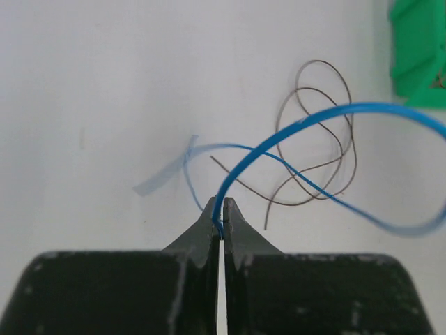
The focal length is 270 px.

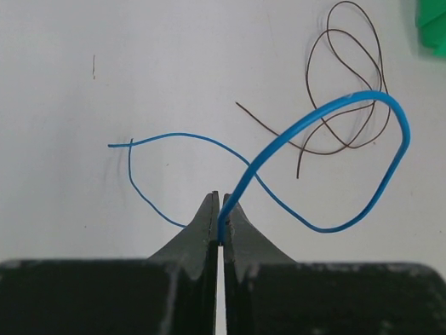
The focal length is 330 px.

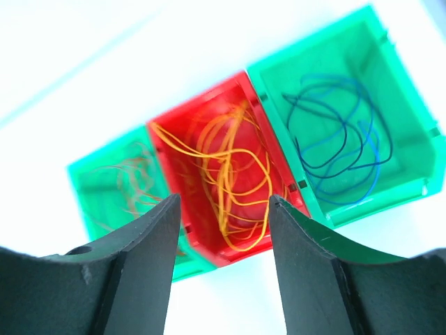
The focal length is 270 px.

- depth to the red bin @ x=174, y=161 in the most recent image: 299 mm
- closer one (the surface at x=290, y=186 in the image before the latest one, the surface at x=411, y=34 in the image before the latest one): the surface at x=290, y=186 in the image before the latest one
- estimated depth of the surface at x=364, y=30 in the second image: 429 mm
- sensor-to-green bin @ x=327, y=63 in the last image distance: 301 mm
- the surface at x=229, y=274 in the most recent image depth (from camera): 349 mm
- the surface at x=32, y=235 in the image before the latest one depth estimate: 307 mm
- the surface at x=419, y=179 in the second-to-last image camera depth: 427 mm
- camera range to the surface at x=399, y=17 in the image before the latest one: 447 mm
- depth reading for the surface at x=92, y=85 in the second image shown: 334 mm
